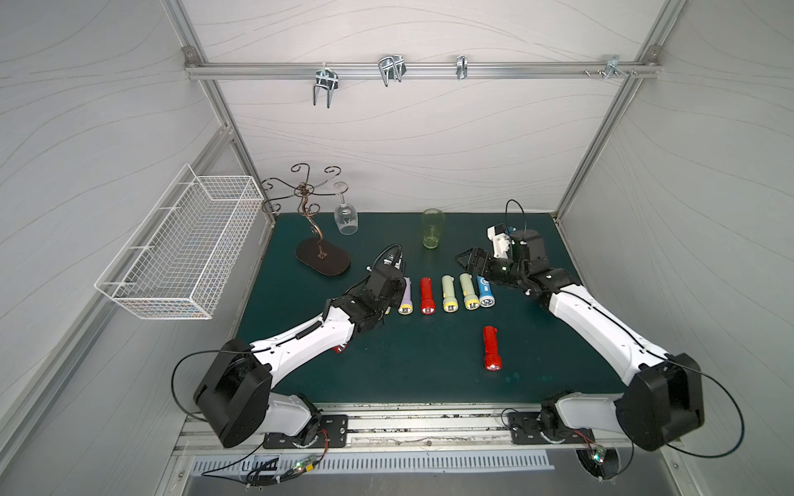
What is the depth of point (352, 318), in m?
0.580
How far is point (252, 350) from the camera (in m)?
0.451
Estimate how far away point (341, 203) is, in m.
0.895
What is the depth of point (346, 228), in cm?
97.7
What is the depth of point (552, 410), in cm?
66.7
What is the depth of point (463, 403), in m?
0.820
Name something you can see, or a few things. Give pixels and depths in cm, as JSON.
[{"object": "metal wine glass rack", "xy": [305, 191], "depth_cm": 86.4}, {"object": "green glass tumbler", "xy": [431, 219], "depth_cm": 106.0}, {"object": "clear wine glass", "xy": [347, 215], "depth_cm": 91.5}]
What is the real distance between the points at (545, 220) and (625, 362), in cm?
87.0
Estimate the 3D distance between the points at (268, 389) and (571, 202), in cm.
120.5
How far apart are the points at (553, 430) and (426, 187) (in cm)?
85.7
